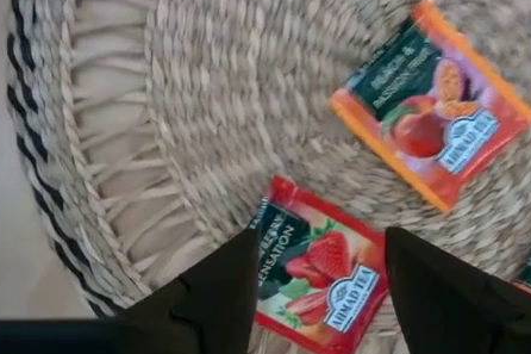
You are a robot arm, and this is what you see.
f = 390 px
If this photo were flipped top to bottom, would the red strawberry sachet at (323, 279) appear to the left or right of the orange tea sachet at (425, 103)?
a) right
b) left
b
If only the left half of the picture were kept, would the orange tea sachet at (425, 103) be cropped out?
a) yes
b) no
a
